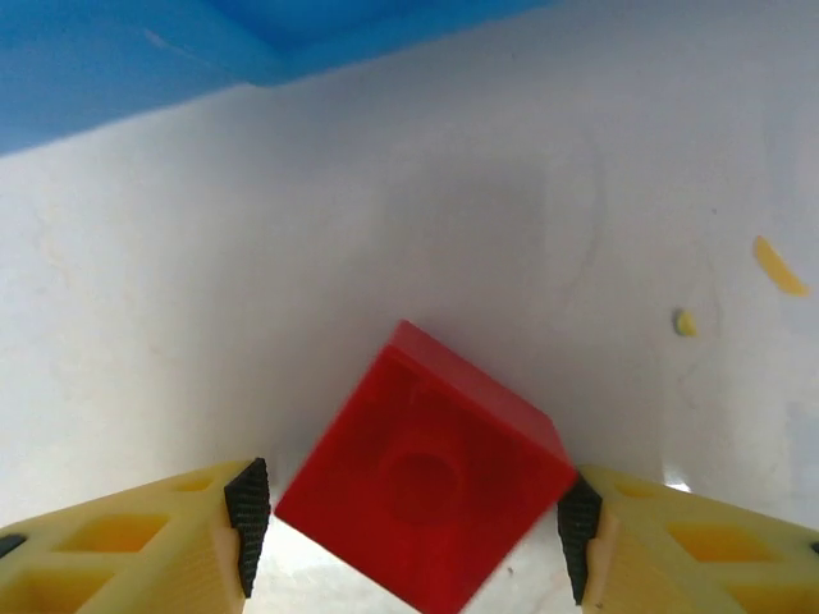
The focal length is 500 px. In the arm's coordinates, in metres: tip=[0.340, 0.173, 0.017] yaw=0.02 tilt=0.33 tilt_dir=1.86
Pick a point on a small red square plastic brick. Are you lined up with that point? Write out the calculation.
Small red square plastic brick: at (429, 486)
Going straight down, the gripper lands at: (414, 486)
Gap right in the image ≈ 0.003 m
Gap up in the image ≈ 0.011 m
Image right, in the arm's axes = (cos(yaw), sin(yaw)) = (cos(0.02), sin(0.02)) = (1.000, 0.020)
Image up, in the arm's axes = (-sin(yaw), cos(yaw)) = (-0.020, 1.000)
Move = gap right × image right + gap up × image up = 0.003 × (1.000, 0.020) + 0.011 × (-0.020, 1.000) = (0.003, 0.011) m
Target = tip + move = (0.340, 0.173) + (0.003, 0.011) = (0.343, 0.184) m
Length of the move = √(0.003² + 0.011²) = 0.011 m
Lined up (within 0.02 m)? 0.011 < 0.02, so yes
